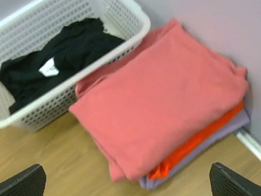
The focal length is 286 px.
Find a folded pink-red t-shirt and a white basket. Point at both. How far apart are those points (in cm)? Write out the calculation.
Folded pink-red t-shirt: at (163, 97), depth ≈ 47.8 cm
White basket: at (25, 28), depth ≈ 64.6 cm
Gap across the image ≈ 34.6 cm
Depth gap = 64.6 − 47.8 = 16.8 cm
Distance = √(gap across the image² + depth gap²) = √(34.6² + 16.8²) = 38.5 cm
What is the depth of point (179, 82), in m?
0.488
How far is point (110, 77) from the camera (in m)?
0.507
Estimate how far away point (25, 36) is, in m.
0.655
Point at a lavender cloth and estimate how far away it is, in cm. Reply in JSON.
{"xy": [234, 124], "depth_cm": 49.1}
